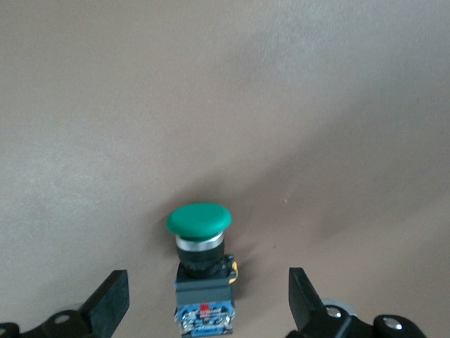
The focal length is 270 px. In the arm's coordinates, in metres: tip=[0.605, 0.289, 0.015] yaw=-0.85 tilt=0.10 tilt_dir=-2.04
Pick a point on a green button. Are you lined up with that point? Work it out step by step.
Green button: pixel (200, 239)
Going straight down, the gripper lands at: (210, 274)
Error right in the image: about -0.005 m
Error up in the image: about 0.024 m
Image right, in the arm's axes = (cos(yaw), sin(yaw)) = (cos(-0.85), sin(-0.85)) = (0.660, -0.751)
Image up, in the arm's axes = (-sin(yaw), cos(yaw)) = (0.751, 0.660)
Move = error right * image right + error up * image up = -0.005 * (0.660, -0.751) + 0.024 * (0.751, 0.660) = (0.015, 0.020) m
Goal = tip + move = (0.605, 0.289) + (0.015, 0.020) = (0.620, 0.309) m
Distance to move = sqrt(0.015^2 + 0.020^2) = 0.025 m
Lined up (within 0.02 m)? 0.025 >= 0.02, so no
